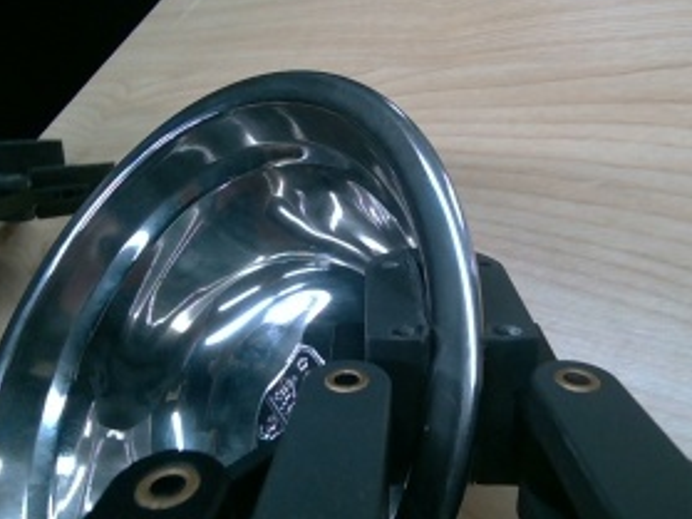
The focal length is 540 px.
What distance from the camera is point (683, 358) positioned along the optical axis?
0.109m

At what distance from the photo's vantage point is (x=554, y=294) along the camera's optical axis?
13.4cm

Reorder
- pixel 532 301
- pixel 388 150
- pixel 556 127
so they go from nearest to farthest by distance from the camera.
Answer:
1. pixel 388 150
2. pixel 532 301
3. pixel 556 127

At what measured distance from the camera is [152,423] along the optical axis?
177 mm

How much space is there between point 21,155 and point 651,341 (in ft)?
1.154

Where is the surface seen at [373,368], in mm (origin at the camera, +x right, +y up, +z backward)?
(4, -15, -75)

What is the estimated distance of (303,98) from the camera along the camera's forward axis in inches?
5.55

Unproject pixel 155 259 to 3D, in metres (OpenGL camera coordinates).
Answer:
(-0.065, 0.000, -0.189)

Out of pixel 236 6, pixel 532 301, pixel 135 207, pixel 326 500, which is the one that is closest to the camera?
pixel 326 500

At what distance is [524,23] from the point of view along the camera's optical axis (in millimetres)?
199

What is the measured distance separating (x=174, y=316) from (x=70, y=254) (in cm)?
3.9

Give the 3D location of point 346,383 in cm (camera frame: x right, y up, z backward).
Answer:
(0.0, -1.7, -7.4)

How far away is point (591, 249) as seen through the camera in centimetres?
13.5

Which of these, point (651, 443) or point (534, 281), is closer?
point (651, 443)

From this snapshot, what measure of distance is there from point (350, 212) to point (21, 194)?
0.578 ft

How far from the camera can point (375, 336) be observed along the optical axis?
0.079 m

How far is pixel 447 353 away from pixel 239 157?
119 millimetres

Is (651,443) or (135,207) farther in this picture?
(135,207)

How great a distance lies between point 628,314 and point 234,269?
0.394 feet

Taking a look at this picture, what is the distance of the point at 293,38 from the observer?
0.297 m

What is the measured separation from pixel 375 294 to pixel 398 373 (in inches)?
0.65

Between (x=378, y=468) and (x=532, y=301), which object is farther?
(x=532, y=301)

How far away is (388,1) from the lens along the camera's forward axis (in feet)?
0.872
